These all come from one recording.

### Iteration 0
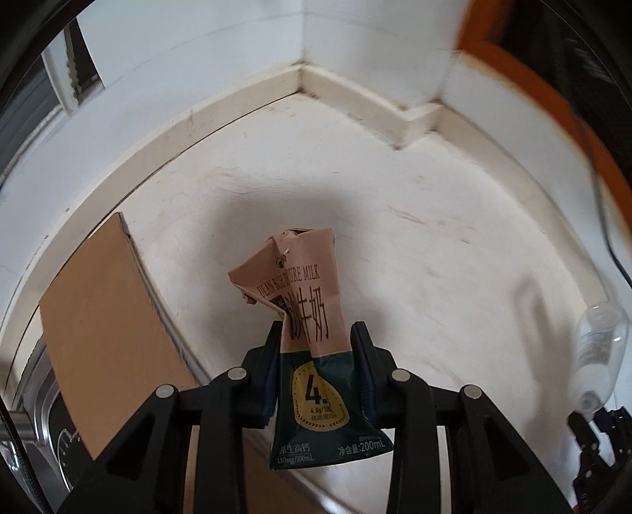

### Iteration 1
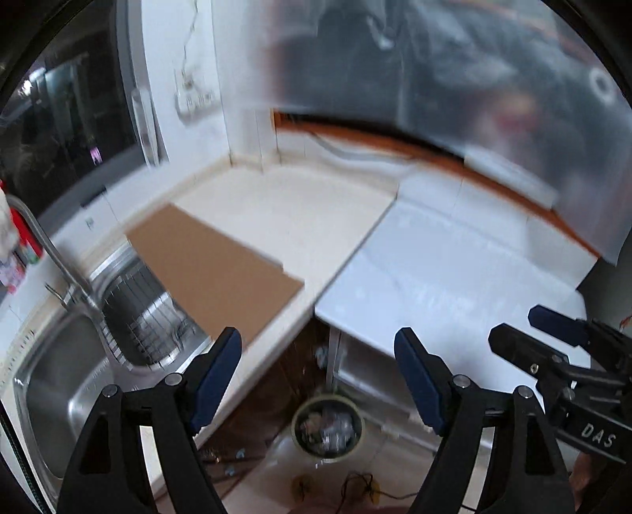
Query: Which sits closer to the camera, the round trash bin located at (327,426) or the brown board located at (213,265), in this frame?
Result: the brown board
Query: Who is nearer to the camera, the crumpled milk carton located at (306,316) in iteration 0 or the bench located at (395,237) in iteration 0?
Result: the crumpled milk carton
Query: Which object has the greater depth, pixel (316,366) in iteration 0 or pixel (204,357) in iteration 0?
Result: pixel (204,357) in iteration 0
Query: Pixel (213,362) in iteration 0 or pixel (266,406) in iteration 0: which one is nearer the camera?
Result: pixel (266,406) in iteration 0
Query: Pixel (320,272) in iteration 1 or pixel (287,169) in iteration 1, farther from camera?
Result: pixel (287,169) in iteration 1
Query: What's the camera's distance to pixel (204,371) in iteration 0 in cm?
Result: about 14.6 cm
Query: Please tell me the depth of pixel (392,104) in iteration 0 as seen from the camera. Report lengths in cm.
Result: about 20.0 cm
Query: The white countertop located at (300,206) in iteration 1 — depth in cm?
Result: about 57.3 cm
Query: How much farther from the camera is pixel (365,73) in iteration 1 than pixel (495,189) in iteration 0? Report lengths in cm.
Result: 15.8 cm
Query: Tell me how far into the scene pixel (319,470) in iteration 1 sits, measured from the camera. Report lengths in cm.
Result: about 73.6 cm
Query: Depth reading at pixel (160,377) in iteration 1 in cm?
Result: about 29.6 cm
